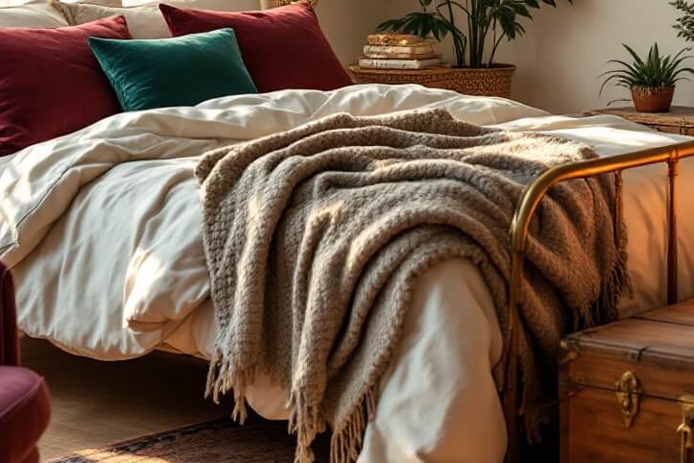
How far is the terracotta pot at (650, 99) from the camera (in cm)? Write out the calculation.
Opposite edges: (630, 97), (673, 98)
Real span ≈ 14.6 cm
Apparent span = √((673 - 630)² + (98 - 97)²) = 43 px
Focal length ≈ 1770 px
Distance from the camera = focal length · real span / apparent span = 1770 · 14.6 / 43 = 601.0 cm
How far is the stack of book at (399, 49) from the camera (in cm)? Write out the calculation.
Opposite edges: (360, 57), (440, 60)
Real span ≈ 29.6 cm
Apparent span = √((440 - 360)² + (60 - 57)²) = 80 px
Distance from the camera = focal length · real span / apparent span = 1770 · 29.6 / 80 = 654.9 cm
